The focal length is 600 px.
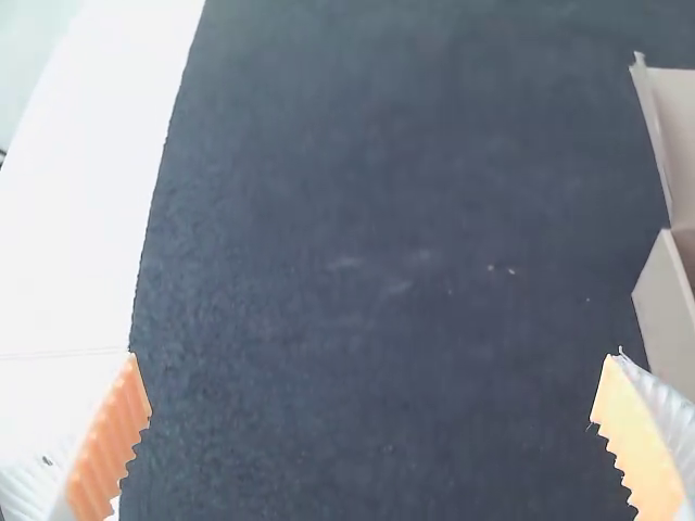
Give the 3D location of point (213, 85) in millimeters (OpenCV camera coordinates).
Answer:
(-176, -203, 606)

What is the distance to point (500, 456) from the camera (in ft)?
1.210

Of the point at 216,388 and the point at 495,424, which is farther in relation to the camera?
the point at 216,388

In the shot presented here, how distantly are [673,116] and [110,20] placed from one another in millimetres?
783

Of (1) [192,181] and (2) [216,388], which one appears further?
(1) [192,181]

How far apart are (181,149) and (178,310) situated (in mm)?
186

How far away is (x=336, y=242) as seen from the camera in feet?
1.552

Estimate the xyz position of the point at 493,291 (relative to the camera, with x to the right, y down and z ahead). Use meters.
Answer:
(0.087, 0.015, 0.436)

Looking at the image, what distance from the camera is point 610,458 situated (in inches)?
14.07

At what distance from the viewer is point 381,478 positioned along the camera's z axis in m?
0.369

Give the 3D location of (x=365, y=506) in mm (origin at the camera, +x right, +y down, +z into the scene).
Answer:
(-6, 151, 360)

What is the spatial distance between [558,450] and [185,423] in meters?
0.261

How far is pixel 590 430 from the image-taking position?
0.371 m

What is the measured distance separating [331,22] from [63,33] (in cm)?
48.1

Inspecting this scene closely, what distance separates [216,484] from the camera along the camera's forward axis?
0.374 m

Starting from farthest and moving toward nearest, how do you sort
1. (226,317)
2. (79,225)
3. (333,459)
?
(79,225) > (226,317) > (333,459)

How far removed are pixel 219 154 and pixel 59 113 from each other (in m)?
0.289

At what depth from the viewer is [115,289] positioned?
1.567 feet

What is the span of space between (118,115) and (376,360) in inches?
16.83

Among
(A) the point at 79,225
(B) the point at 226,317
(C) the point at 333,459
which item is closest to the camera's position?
(C) the point at 333,459

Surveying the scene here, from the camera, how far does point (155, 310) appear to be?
1.492 feet

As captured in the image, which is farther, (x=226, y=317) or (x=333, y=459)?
(x=226, y=317)

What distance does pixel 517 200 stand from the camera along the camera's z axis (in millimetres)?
480
